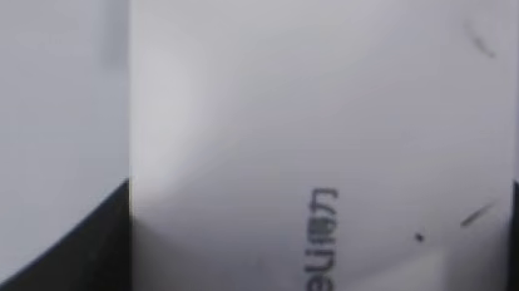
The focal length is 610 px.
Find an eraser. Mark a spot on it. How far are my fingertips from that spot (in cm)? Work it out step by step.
Where the fingertips would meet: pixel (316, 211), depth ≈ 12.1 cm
Eraser: pixel (320, 118), depth ≈ 9.5 cm
Forward = object depth − fingertip depth = 9.5 − 12.1 = -2.6 cm
Right of the fingertips ≈ 0.1 cm
Down from the fingertips ≈ -2.0 cm
Total distance = √(forward² + right² + down²) = √((-2.6)² + 0.1² + (-2.0)²) = 3.3 cm
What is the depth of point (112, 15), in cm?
13.0
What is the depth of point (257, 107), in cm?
9.5
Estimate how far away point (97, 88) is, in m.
0.132
